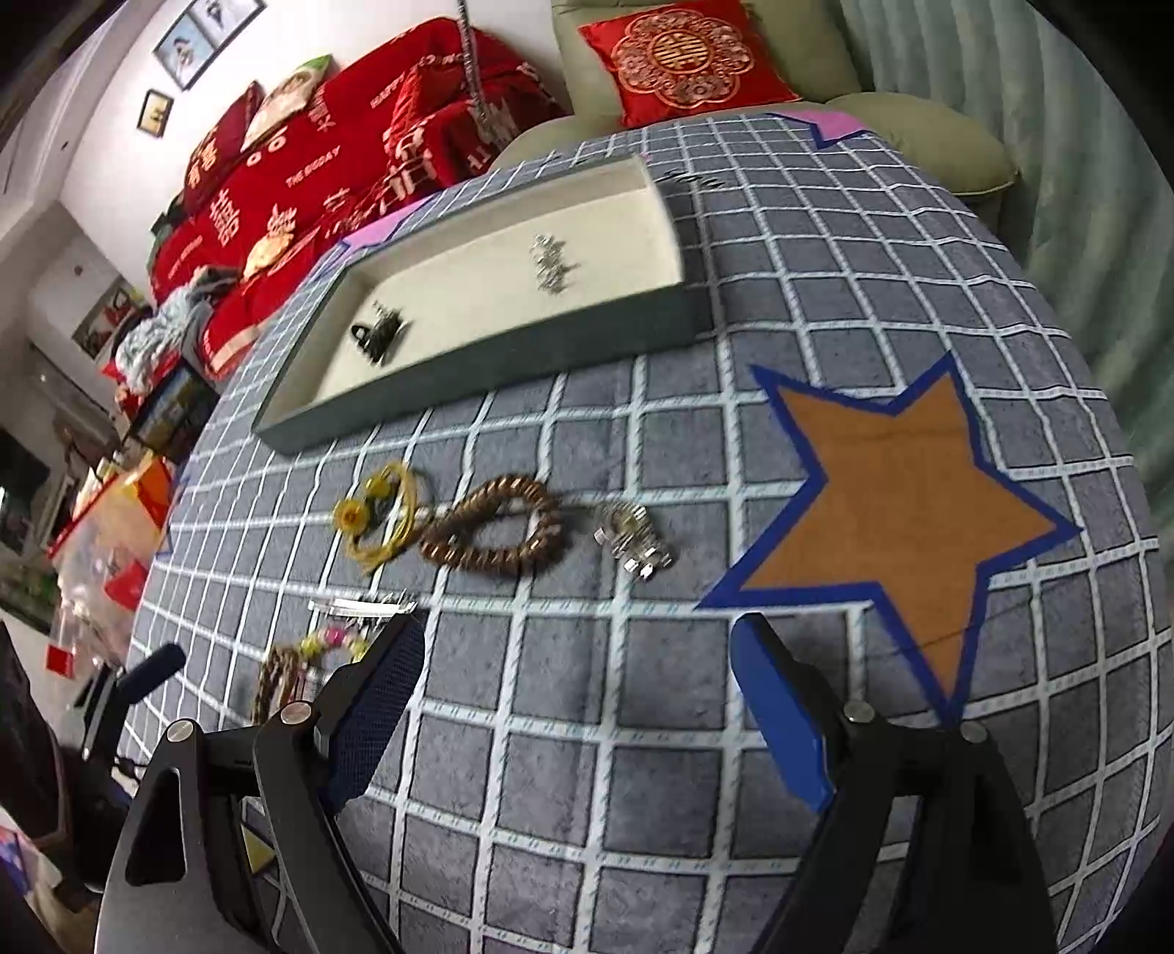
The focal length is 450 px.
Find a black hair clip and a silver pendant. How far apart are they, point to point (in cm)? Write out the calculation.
Black hair clip: at (376, 339), depth ≈ 27.4 cm
Silver pendant: at (625, 531), depth ≈ 16.1 cm
Difference in the image plane ≈ 19.6 cm
Depth difference = 27.4 - 16.1 = 11.3 cm
Straight-line distance = sqrt(difference in the image plane^2 + depth difference^2) = sqrt(19.6^2 + 11.3^2) = 22.6 cm
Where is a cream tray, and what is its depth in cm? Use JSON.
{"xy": [625, 312], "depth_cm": 18.1}
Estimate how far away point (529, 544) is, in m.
0.165
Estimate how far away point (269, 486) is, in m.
0.271
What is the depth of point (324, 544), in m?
0.219
